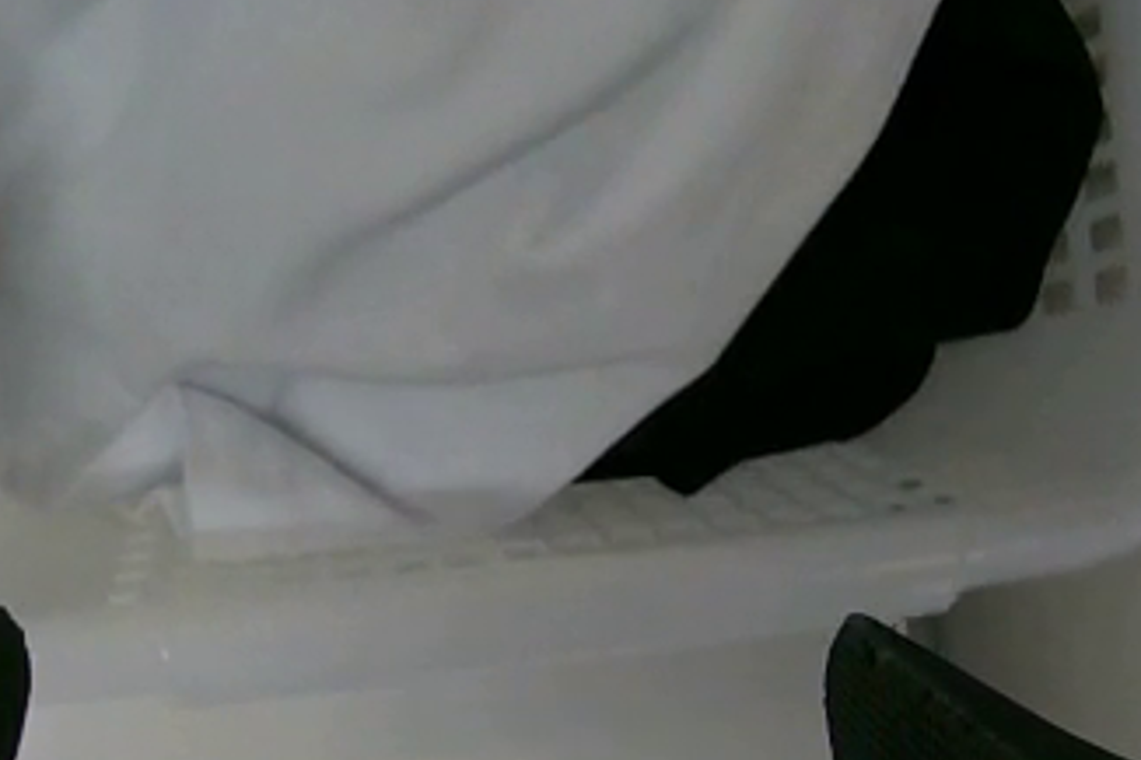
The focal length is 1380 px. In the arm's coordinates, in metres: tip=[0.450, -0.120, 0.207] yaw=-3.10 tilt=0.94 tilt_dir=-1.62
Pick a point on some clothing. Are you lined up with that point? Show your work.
Clothing: at (348, 54)
Spot straight below the gripper: (377, 607)
Offset right in the image ≈ -0.007 m
Offset up in the image ≈ 0.094 m
Image right, in the arm's axes = (cos(yaw), sin(yaw)) = (cos(-3.10), sin(-3.10)) = (-0.999, -0.042)
Image up, in the arm's axes = (-sin(yaw), cos(yaw)) = (0.042, -0.999)
Move = offset right * image right + offset up * image up = -0.007 * (-0.999, -0.042) + 0.094 * (0.042, -0.999) = (0.011, -0.094) m
New position = tip + move = (0.450, -0.120) + (0.011, -0.094) = (0.461, -0.214) m
Distance to move = sqrt(0.011^2 + (-0.094)^2) = 0.095 m
Lined up (within 0.02 m)? 0.095 >= 0.02, so no
